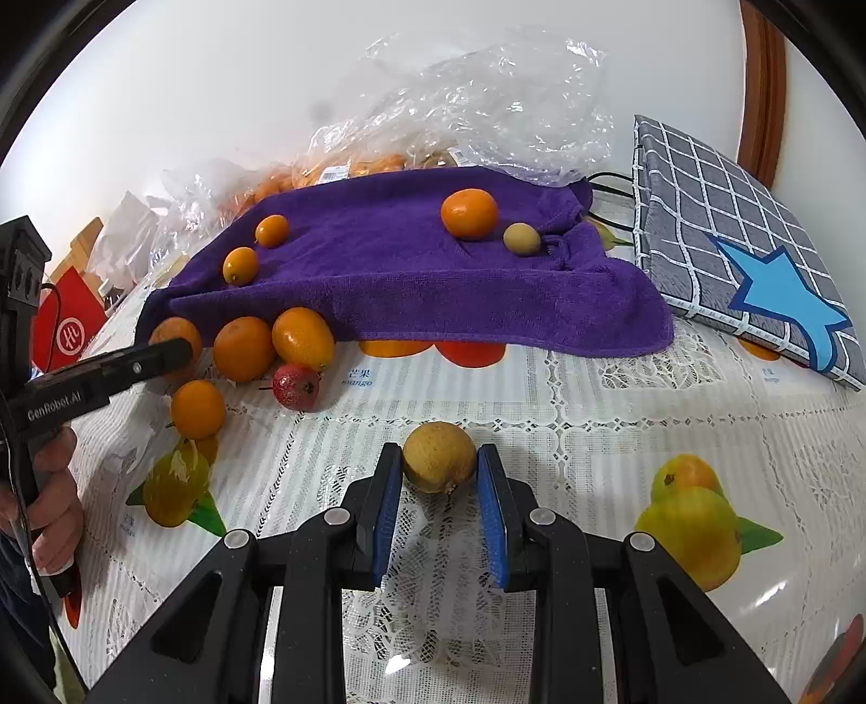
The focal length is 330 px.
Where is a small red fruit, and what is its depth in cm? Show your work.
Pixel: (296, 382)
Edges: (291, 409), (299, 364)
Apparent size = √((299 - 291)² + (409 - 364)²) = 46 px
True size ≈ 2.1 cm
Depth = focal length · true size / apparent size = 330 · 2.1 / 46 = 15.1 cm
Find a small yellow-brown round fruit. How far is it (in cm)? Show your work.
Pixel: (437, 450)
Edges: (403, 457), (476, 457)
Apparent size = 476 - 403 = 73 px
True size ≈ 2.5 cm
Depth = focal length · true size / apparent size = 330 · 2.5 / 73 = 11.3 cm
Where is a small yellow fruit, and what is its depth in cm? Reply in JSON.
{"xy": [693, 521], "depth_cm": 9.5}
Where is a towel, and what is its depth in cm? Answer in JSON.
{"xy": [368, 255], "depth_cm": 24.1}
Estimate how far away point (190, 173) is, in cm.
29.7
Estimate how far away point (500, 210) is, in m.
0.272
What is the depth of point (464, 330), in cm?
17.1
